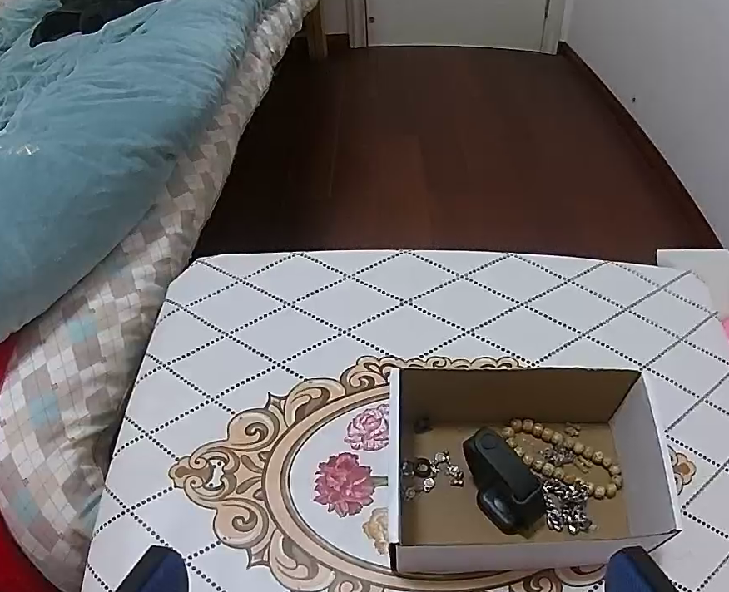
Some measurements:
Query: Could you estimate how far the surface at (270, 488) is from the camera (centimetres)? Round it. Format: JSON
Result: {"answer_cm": 34}
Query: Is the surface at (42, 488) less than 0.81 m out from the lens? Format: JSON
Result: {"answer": true}
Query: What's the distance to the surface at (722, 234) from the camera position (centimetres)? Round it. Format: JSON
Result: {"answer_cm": 102}
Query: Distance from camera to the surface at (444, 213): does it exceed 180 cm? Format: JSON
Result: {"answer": false}
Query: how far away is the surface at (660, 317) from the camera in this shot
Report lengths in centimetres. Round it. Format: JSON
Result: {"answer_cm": 43}
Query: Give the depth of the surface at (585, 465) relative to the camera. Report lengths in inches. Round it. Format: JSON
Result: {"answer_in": 13}
